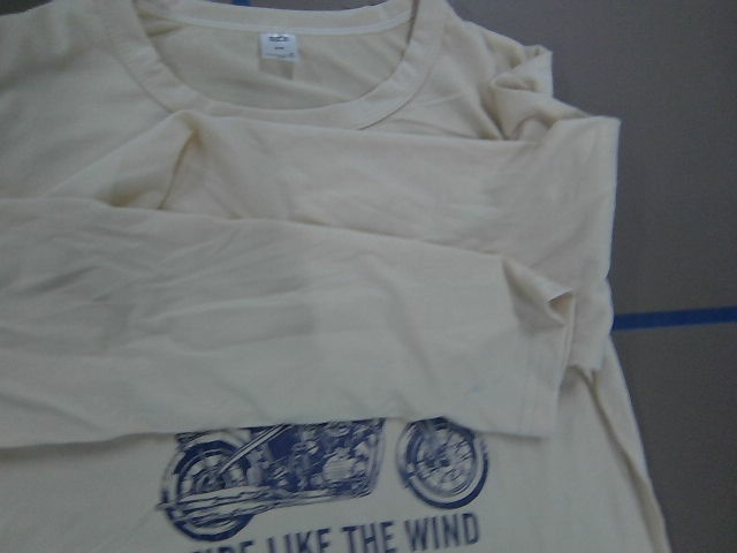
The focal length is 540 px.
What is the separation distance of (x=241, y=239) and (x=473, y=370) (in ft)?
0.487

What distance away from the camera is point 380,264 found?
305mm

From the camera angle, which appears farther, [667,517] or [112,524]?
[667,517]

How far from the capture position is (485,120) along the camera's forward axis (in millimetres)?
330

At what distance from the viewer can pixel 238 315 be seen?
284 millimetres

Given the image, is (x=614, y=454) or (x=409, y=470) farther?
(x=614, y=454)

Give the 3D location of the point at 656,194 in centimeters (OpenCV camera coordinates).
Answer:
(18.5, -5.5, 34.4)

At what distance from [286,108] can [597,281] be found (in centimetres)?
20.9

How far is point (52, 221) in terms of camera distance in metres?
0.279

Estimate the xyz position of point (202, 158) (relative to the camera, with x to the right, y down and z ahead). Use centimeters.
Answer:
(-9.2, -6.7, 29.6)

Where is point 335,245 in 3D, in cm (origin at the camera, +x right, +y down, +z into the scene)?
(-1.9, -1.9, 30.2)

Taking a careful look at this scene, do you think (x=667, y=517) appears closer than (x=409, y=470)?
No

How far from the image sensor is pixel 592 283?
0.320 metres

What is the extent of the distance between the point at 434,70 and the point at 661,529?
305 millimetres

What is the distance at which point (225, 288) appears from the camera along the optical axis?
0.288 m

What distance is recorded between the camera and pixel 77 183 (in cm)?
28.3

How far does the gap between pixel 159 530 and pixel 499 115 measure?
0.298 meters

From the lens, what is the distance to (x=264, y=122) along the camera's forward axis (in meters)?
0.304

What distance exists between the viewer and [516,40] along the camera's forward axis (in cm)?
34.0

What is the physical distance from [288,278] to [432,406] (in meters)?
0.106

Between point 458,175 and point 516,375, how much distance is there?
0.123m
